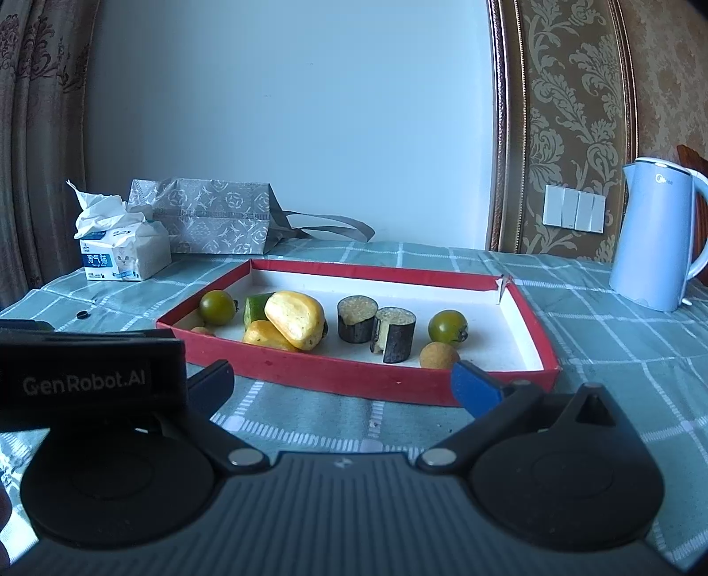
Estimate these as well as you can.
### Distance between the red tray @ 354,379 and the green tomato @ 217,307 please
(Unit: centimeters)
15.9

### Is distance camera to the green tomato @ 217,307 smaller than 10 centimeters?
nope

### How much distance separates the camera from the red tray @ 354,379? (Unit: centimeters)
21.1

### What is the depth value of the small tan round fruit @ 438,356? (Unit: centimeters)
22.8

